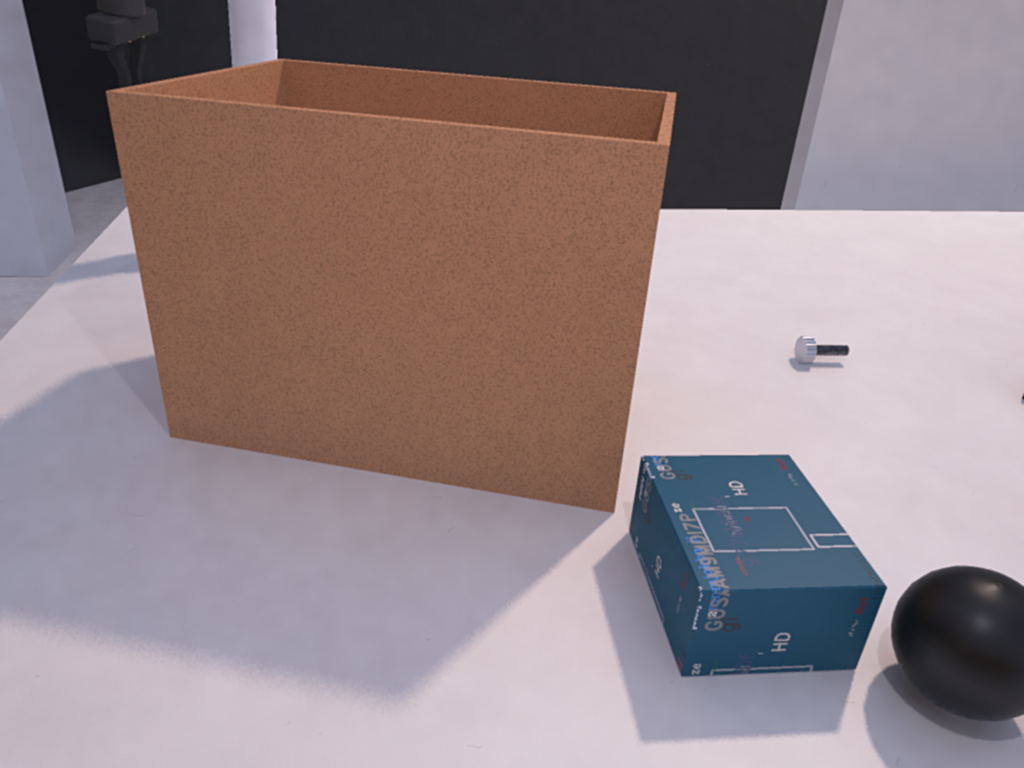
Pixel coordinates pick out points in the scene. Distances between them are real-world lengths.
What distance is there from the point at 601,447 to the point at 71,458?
13.23 inches

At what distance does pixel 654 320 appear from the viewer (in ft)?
2.419

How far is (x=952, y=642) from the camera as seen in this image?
323 mm

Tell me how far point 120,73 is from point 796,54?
7.318 ft

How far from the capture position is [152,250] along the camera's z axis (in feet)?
1.475

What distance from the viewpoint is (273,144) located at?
40.4 centimetres

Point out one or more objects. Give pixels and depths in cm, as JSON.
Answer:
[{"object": "box", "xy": [750, 566], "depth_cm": 35.1}, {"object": "bolt", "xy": [810, 350], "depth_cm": 65.6}]

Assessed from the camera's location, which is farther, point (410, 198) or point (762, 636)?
point (410, 198)

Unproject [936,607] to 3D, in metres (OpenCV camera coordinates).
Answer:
(0.185, 0.098, 0.333)

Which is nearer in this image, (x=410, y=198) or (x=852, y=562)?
(x=852, y=562)

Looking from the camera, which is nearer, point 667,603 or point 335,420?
point 667,603

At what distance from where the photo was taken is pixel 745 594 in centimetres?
33.8

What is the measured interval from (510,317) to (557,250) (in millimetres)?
47

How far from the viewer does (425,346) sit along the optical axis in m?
0.442

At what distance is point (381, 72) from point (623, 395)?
317 millimetres

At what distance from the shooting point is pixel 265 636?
1.209 feet

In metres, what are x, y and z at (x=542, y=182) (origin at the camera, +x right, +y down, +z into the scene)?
(0.015, -0.102, 0.384)

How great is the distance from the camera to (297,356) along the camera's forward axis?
46.3 cm
